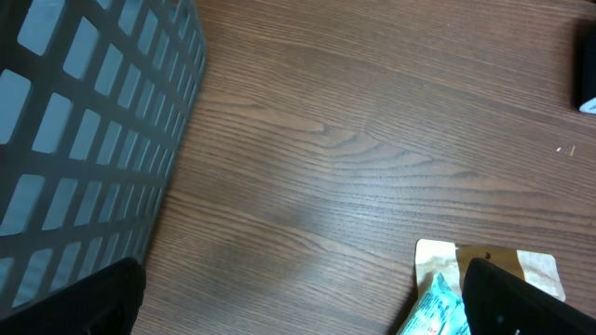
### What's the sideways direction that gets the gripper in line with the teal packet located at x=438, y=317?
right

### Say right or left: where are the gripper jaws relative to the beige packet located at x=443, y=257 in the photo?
left

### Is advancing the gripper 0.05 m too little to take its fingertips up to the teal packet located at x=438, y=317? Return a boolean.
True

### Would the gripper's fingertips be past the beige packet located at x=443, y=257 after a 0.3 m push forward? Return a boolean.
True

